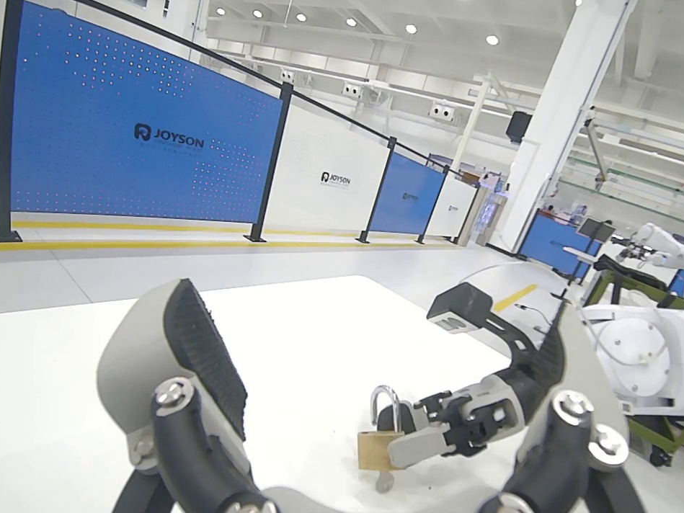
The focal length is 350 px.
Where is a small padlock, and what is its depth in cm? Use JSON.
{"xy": [372, 442], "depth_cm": 30.5}
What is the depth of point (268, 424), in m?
0.351
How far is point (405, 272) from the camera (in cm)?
327.4
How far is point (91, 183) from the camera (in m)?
1.694
